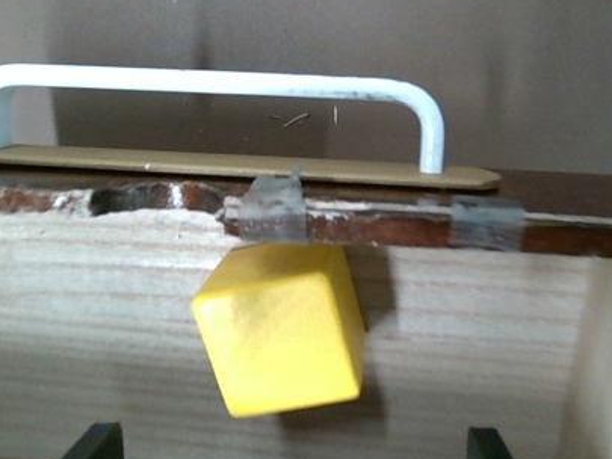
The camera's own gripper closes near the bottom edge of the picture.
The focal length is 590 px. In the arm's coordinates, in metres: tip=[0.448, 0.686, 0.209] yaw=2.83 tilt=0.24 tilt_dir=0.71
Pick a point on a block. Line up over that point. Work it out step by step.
Block: at (278, 328)
Going straight down, the gripper lands at: (322, 362)
Offset right in the image ≈ -0.015 m
Offset up in the image ≈ 0.013 m
Image right, in the arm's axes = (cos(yaw), sin(yaw)) = (cos(2.83), sin(2.83)) = (-0.952, 0.307)
Image up, in the arm's axes = (-sin(yaw), cos(yaw)) = (-0.307, -0.952)
Move = offset right * image right + offset up * image up = -0.015 * (-0.952, 0.307) + 0.013 * (-0.307, -0.952) = (0.010, -0.017) m
Goal = tip + move = (0.448, 0.686) + (0.010, -0.017) = (0.458, 0.669) m
Distance to move = sqrt(0.010^2 + (-0.017)^2) = 0.01972 m
Lined up before the move (within 0.02 m)? 0.01972 < 0.02, so yes
